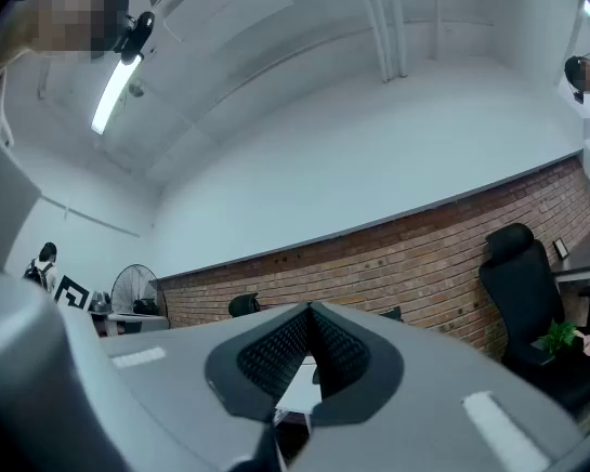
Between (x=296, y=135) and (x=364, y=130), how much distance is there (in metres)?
0.598

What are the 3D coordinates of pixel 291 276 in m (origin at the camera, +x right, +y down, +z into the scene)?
(-0.025, 0.291, 1.161)

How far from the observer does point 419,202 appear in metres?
0.740

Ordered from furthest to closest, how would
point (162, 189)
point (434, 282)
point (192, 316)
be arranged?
1. point (162, 189)
2. point (192, 316)
3. point (434, 282)

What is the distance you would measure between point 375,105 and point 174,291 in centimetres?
299.8

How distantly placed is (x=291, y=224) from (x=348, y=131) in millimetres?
850

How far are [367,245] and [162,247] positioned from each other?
96.67 inches

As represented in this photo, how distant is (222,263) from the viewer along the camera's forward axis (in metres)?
1.333

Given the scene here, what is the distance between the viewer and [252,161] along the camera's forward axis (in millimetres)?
1449

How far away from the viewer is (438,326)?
0.648 metres

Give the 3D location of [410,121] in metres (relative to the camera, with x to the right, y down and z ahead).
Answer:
(0.838, -0.838, 0.856)

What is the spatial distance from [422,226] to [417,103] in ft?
3.429

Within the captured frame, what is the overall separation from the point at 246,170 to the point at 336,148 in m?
0.851

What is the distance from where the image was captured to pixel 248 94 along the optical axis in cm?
138.0

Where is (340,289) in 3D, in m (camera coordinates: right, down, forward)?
(0.280, 0.340, 0.979)

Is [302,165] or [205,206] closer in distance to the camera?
[302,165]

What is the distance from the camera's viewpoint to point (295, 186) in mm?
1159

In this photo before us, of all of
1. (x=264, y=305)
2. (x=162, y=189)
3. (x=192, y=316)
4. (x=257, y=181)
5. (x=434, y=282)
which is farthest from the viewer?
(x=162, y=189)

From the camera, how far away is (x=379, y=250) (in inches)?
36.29

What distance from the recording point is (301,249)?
1176 millimetres

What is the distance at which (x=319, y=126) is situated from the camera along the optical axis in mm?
1215

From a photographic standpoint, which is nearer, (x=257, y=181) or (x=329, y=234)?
(x=329, y=234)
